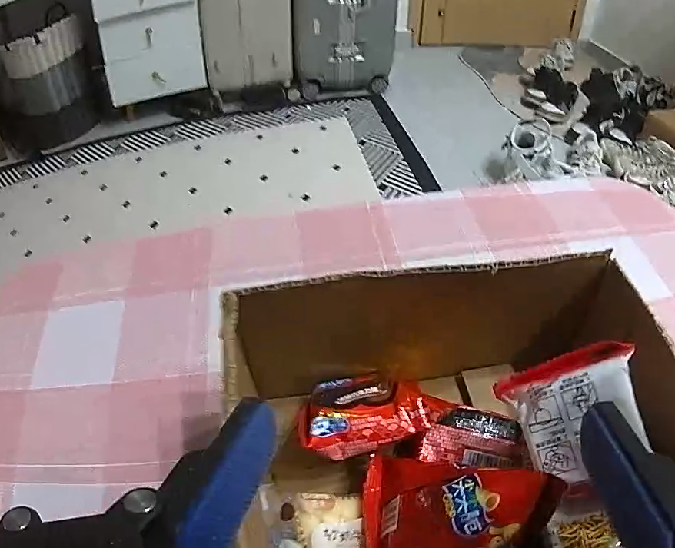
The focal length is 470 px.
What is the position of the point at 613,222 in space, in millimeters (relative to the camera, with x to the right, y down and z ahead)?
(271, -55, 417)

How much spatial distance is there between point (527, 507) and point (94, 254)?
43.1 cm

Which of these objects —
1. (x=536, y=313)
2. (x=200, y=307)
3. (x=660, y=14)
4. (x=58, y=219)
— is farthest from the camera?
(x=660, y=14)

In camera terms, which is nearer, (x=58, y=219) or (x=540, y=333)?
(x=540, y=333)

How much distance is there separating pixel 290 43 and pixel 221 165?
21.47 inches

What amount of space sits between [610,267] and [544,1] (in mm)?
2785

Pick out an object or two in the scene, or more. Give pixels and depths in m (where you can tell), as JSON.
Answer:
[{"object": "pink checked table", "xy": [94, 335], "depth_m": 0.360}, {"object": "white pack", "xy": [567, 403]}, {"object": "Oreo pack", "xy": [357, 416]}, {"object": "red bag", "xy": [457, 520]}, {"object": "open box", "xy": [440, 297], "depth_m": 0.246}]

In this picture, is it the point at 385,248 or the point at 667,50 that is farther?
the point at 667,50

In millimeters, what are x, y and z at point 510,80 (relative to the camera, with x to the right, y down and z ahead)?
(855, -1018, 2212)

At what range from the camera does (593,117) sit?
1.74m

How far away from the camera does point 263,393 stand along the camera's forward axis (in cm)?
28.7

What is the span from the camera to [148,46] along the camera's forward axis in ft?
5.17

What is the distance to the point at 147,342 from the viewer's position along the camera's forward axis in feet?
1.16

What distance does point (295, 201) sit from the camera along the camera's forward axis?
1410mm

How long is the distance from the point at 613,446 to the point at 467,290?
0.520 ft

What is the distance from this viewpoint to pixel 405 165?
1.55 metres

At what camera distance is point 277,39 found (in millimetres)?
1645

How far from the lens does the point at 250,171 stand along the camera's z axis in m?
1.55
